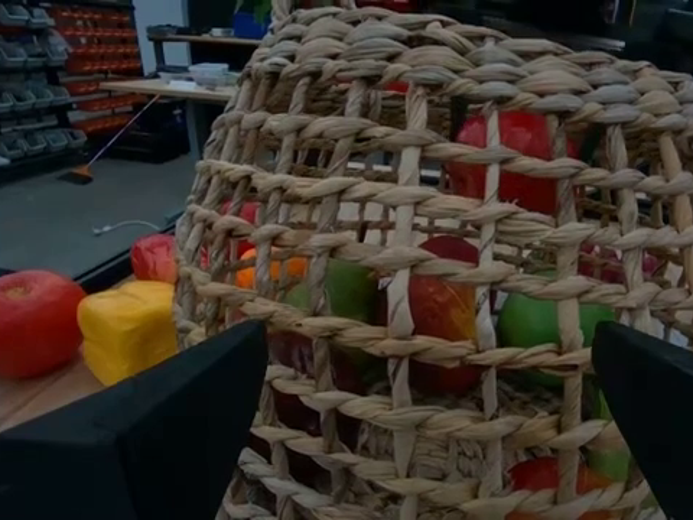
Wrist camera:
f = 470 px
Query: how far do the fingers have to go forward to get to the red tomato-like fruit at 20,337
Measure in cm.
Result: 18.1
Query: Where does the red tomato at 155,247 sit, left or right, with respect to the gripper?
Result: left
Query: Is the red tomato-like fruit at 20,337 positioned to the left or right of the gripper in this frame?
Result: left
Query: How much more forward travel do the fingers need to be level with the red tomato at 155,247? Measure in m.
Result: 0.304
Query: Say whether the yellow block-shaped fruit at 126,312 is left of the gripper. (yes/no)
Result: yes
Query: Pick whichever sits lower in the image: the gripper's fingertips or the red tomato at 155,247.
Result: the gripper's fingertips
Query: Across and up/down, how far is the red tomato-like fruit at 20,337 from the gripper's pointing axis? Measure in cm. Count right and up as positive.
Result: (-26.7, -9.9)
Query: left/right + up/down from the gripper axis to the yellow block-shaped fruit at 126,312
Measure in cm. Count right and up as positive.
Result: (-18.9, -7.9)
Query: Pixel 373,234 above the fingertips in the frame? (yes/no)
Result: yes
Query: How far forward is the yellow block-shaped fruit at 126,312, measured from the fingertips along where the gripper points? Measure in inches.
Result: 7.0
